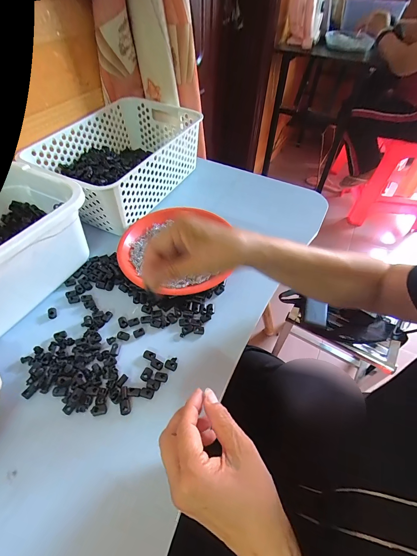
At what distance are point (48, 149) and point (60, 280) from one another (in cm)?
25.3

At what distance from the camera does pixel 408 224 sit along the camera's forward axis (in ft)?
4.69

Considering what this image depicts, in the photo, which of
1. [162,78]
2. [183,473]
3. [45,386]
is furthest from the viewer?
[162,78]

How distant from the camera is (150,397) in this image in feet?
1.05

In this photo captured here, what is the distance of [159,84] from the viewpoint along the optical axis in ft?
1.86

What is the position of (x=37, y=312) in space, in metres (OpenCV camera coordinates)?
(-0.242, 0.049, 0.389)

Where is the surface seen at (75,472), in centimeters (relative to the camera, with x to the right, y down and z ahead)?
(-13.3, 19.6, 27.5)

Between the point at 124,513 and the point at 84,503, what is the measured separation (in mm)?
39

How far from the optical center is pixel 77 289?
417 millimetres

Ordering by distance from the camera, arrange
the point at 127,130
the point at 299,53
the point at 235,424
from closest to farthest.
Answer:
1. the point at 235,424
2. the point at 127,130
3. the point at 299,53

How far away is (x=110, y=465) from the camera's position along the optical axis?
0.28 metres

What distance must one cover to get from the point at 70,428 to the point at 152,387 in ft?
0.31

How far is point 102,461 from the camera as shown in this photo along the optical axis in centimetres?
28.2

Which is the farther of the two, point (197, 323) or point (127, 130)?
point (127, 130)

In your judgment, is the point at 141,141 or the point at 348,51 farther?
the point at 348,51

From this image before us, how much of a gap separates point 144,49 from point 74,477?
69.2cm

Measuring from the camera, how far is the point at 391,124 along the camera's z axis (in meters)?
1.18

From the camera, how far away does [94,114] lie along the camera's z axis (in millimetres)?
550

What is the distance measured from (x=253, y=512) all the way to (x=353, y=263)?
287 mm

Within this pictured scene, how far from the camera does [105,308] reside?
400mm

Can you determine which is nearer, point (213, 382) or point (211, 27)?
point (213, 382)

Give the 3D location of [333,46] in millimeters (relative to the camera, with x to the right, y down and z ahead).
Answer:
(536, -995, 1180)

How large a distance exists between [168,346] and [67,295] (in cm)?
17.6
